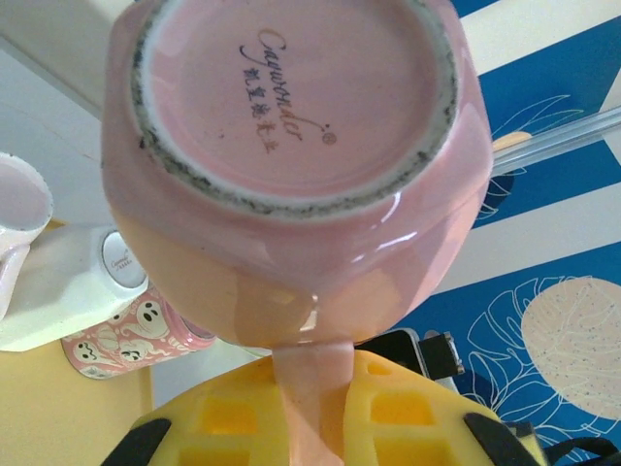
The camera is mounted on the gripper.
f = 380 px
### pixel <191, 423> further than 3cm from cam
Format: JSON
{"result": true}

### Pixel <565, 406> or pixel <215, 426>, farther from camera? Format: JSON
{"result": "pixel <565, 406>"}

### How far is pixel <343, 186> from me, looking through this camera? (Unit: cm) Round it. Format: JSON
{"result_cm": 6}

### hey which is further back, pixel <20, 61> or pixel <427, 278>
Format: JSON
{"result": "pixel <20, 61>"}

